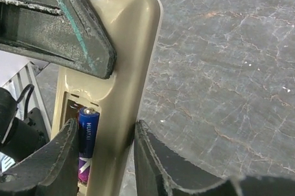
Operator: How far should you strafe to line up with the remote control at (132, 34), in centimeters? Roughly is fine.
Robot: For the remote control at (132, 34): 1 centimeter right.
